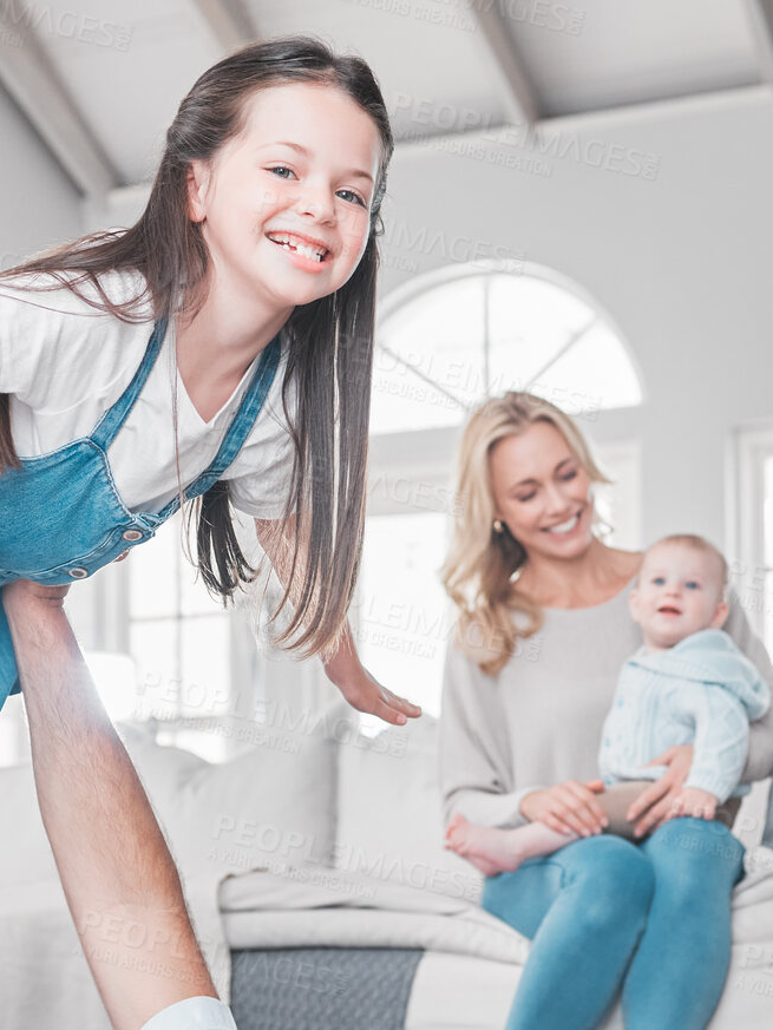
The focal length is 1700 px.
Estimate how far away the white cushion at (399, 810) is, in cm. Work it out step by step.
Endpoints: (426, 717), (426, 889)
Physical size ≈ 32.9 cm
Size in pixels = 889 - 717 = 172 px
Depth = focal length · physical size / size in pixels = 1700 · 32.9 / 172 = 325.2 cm
